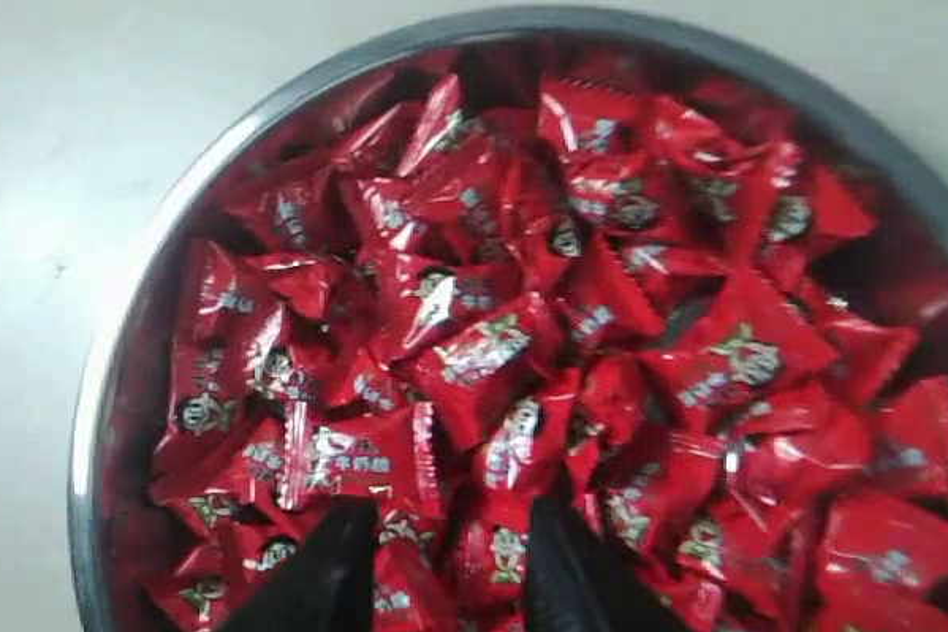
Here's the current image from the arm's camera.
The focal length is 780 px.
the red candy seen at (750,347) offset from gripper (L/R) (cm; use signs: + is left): -7.3
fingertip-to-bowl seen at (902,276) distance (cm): 12.9
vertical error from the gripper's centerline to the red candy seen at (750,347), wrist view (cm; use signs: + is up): 0.6
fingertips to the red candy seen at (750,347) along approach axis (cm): 7.4
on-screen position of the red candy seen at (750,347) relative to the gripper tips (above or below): above
